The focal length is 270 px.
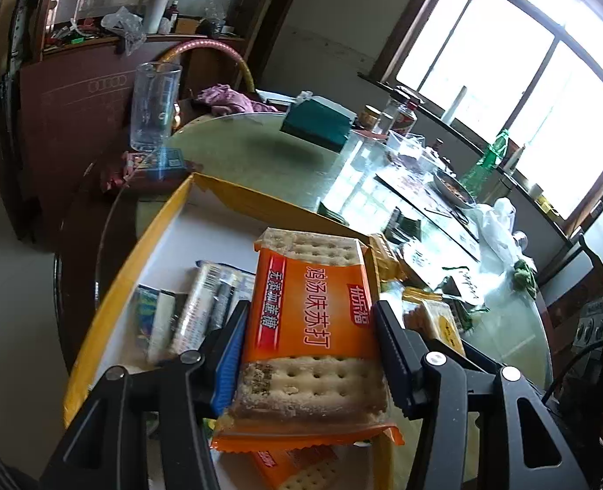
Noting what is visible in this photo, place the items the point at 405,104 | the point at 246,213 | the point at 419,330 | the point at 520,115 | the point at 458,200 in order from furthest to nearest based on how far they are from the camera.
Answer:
the point at 520,115
the point at 405,104
the point at 458,200
the point at 246,213
the point at 419,330

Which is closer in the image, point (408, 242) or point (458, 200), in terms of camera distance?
point (408, 242)

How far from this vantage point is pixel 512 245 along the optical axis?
1.763ft

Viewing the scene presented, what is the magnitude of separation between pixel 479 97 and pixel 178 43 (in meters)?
1.756

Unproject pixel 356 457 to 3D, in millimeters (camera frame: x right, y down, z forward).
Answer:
(42, 173, 164)

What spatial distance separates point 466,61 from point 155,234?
74.68 inches

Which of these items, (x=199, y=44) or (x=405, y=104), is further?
(x=199, y=44)

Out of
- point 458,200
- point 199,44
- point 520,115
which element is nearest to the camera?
point 458,200

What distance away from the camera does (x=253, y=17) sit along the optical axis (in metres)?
1.172

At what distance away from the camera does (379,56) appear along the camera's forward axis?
1.344 meters

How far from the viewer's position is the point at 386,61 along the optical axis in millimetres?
1340

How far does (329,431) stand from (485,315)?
1.637 ft

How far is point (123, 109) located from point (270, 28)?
3.669 feet

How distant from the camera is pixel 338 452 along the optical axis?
164 millimetres

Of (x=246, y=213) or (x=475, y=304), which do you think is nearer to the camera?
(x=246, y=213)

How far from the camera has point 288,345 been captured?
0.094 m

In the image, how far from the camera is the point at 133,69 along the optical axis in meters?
0.807

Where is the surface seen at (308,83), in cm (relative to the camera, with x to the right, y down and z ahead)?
(3.9, -110.2, 159.5)

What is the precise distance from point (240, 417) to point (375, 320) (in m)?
0.064

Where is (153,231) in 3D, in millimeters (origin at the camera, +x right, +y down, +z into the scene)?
(-134, -12, 216)

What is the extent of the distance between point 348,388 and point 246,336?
42 mm

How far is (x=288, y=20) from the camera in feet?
4.425

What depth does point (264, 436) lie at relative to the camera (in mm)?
69
